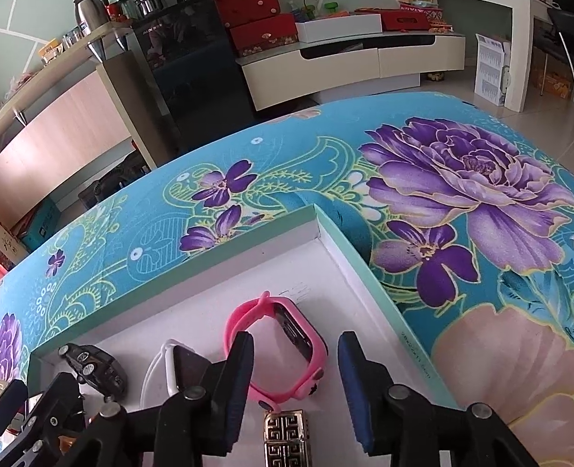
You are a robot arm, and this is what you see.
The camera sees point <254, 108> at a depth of 118 centimeters.
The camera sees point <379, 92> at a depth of 135 centimeters.
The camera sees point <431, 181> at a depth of 22 centimeters.
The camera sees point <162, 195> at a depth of 29 centimeters.
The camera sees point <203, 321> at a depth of 18 centimeters.
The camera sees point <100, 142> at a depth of 114 centimeters.
